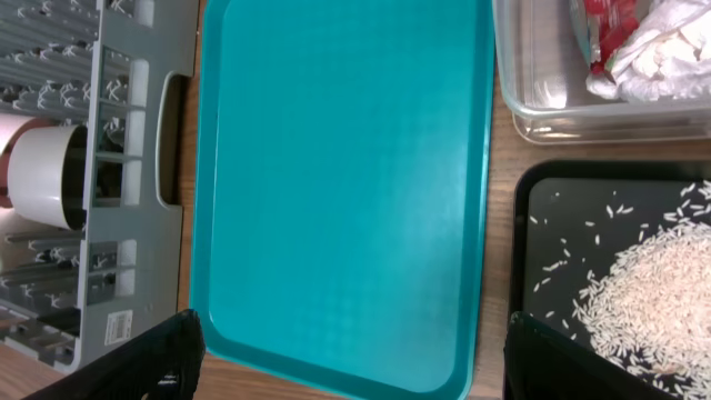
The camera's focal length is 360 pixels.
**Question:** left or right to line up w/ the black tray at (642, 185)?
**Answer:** Right

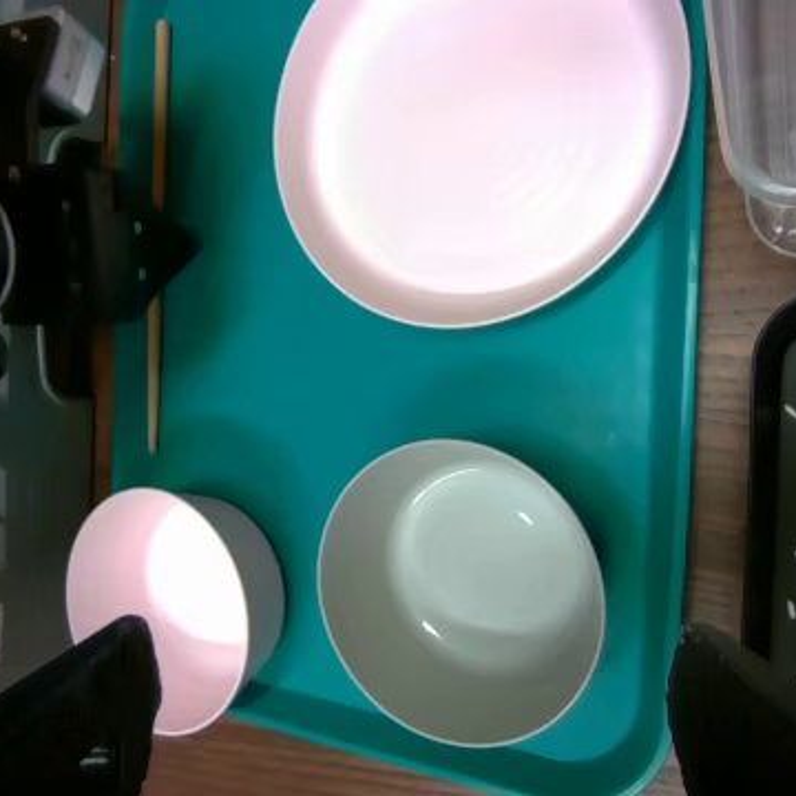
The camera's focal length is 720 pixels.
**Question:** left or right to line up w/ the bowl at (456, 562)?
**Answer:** Right

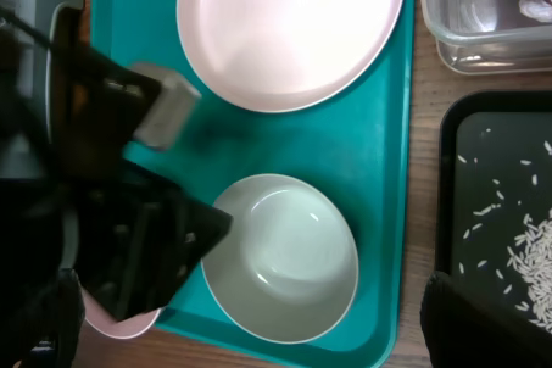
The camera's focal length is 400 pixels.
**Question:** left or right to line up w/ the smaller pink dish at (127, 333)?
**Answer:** Left

